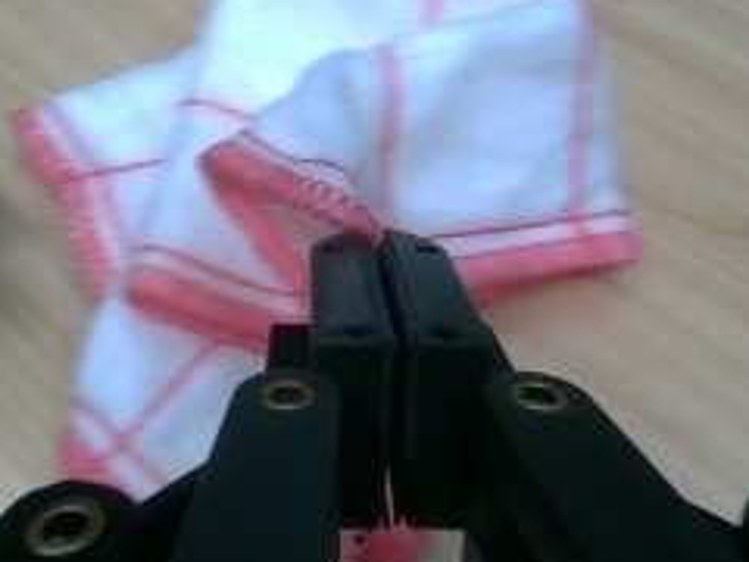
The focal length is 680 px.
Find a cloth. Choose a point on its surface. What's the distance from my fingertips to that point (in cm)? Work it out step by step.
Where the fingertips would meet: pixel (358, 298), depth ≈ 11.2 cm
Cloth: pixel (385, 95), depth ≈ 14.3 cm
Ahead = object depth − fingertip depth = 14.3 − 11.2 = 3.1 cm
Right of the fingertips ≈ 0.8 cm
Down from the fingertips ≈ -4.1 cm
Total distance = √(ahead² + right² + down²) = √(3.1² + 0.8² + (-4.1)²) = 5.2 cm
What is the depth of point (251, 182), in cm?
11.5
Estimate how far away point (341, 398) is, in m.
0.079
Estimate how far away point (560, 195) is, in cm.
16.1
